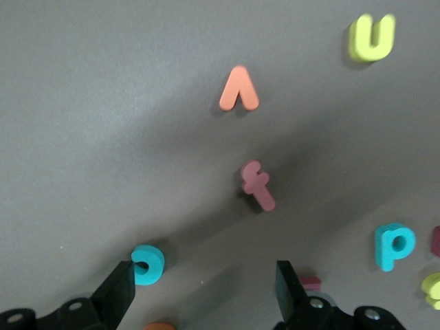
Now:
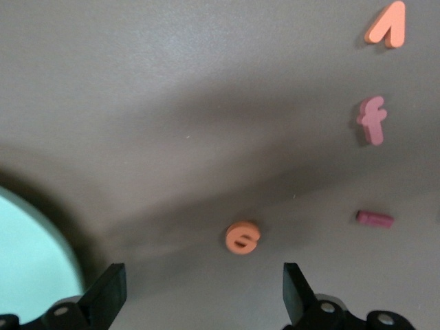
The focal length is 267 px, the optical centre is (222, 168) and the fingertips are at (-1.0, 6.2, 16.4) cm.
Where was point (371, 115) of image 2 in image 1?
[252, 181]
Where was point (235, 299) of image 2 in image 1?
out of view
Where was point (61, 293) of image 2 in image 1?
out of view
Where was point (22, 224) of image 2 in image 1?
out of view
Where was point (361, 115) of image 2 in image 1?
[244, 183]
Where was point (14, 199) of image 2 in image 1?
out of view
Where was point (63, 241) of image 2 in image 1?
out of view
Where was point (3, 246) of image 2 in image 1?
out of view
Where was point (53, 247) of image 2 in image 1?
out of view
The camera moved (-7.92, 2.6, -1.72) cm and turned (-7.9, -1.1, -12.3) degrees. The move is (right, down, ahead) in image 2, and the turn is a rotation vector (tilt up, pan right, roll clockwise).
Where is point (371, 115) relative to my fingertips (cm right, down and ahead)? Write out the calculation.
In image 1: (252, 181)
Lens distortion: small
Without the rotation = (252, 181) rotated by (7.9, 1.1, 12.3) degrees = (258, 151)
Parallax in x = 258 - 371 = -113 px
Pixels from centre = 258 - 222 = 36 px
Depth = (focal length * move right - pixels from centre * move ahead) / parallax = (267 * (-7.92) - 36 * (-1.72)) / (-113) = (-2114.64 - (-61.92)) / (-113) = -2052.72 / (-113) = 18.2 cm
Right of the camera = (x - centre x) * depth / focal length = (371 - 222) * 18.2 / 267 = 10.2 cm
Down from the camera = (y - centre y) * depth / focal length = (115 - 168) * 18.2 / 267 = -3.6 cm
Offset = (right, down, depth) - fingertips = (10.2, -3.6, 18.2) - (-1.0, 6.2, 16.4) = (11.2, -9.8, 1.8) cm
Between the fingers? no
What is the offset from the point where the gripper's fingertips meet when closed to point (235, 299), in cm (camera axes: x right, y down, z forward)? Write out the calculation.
In image 1: out of view, so can't triangulate
Estimated depth ~ 23.6 cm
Right of the camera = (x - centre x) * depth / focal length = (235 - 222) * 23.6 / 267 = 1.1 cm
Down from the camera = (y - centre y) * depth / focal length = (299 - 168) * 23.6 / 267 = 11.6 cm
Offset = (right, down, depth) - fingertips = (1.1, 11.6, 23.6) - (-1.0, 6.2, 16.4) = (2.1, 5.4, 7.2) cm
Between the fingers? no
